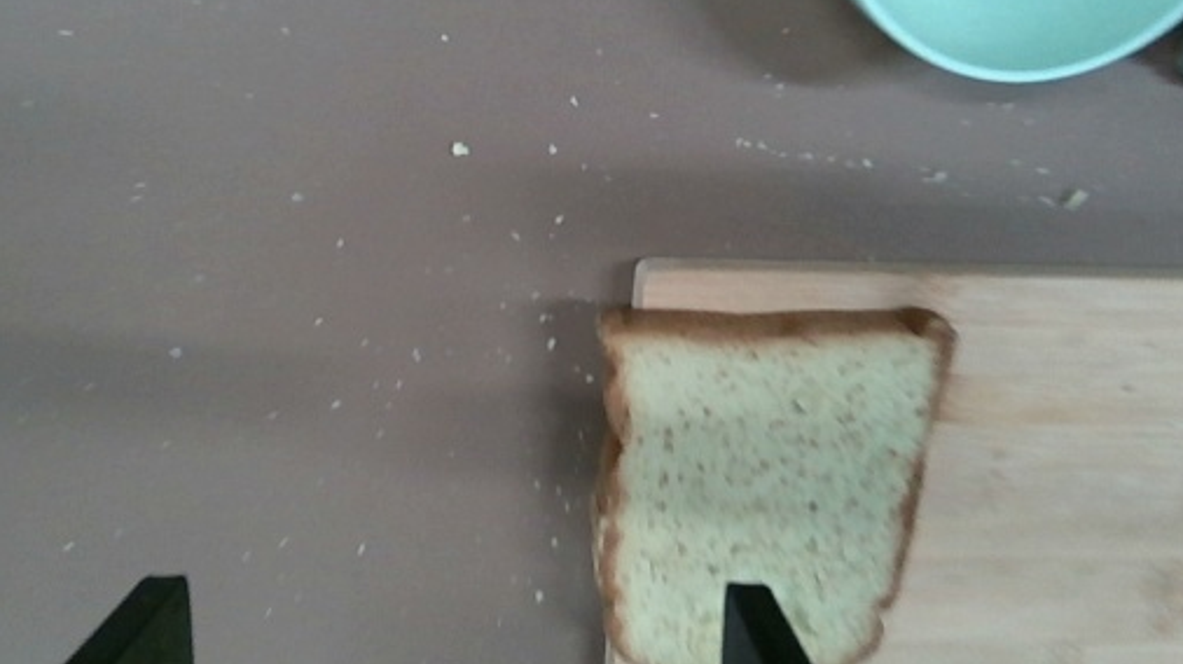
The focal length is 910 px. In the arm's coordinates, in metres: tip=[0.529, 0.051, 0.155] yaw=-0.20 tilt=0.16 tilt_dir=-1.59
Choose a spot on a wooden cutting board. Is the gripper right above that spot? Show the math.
Wooden cutting board: pixel (1083, 412)
Going straight down, the gripper lands at: (474, 324)
Offset right in the picture ≈ 0.215 m
Offset up in the picture ≈ -0.034 m
Picture right, in the arm's axes = (cos(yaw), sin(yaw)) = (cos(-0.20), sin(-0.20)) = (0.980, -0.199)
Picture up, in the arm's axes = (-sin(yaw), cos(yaw)) = (0.199, 0.980)
Move = offset right × picture right + offset up × picture up = 0.215 × (0.980, -0.199) + (-0.034) × (0.199, 0.980) = (0.204, -0.076) m
New position = tip + move = (0.529, 0.051) + (0.204, -0.076) = (0.733, -0.025) m
Length of the move = √(0.204² + (-0.076)²) = 0.218 m
Lined up (within 0.02 m)? 0.218 ≥ 0.02, so no
